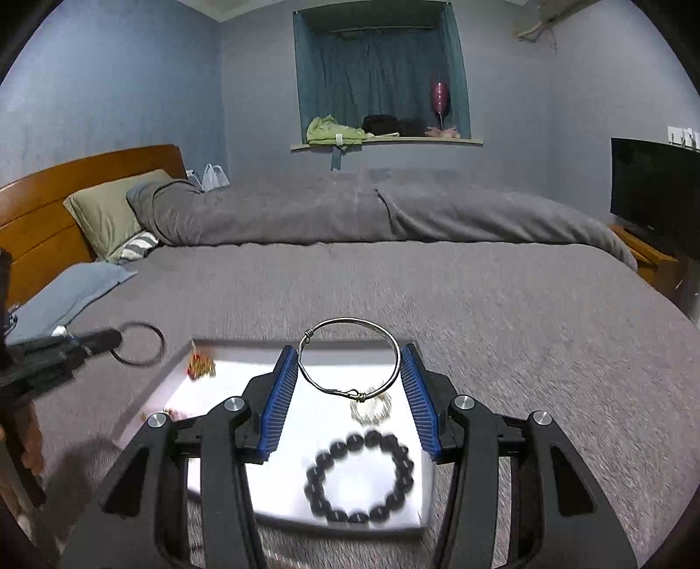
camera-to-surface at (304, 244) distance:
0.74m
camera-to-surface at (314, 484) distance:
0.16m
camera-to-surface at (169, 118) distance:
1.33m
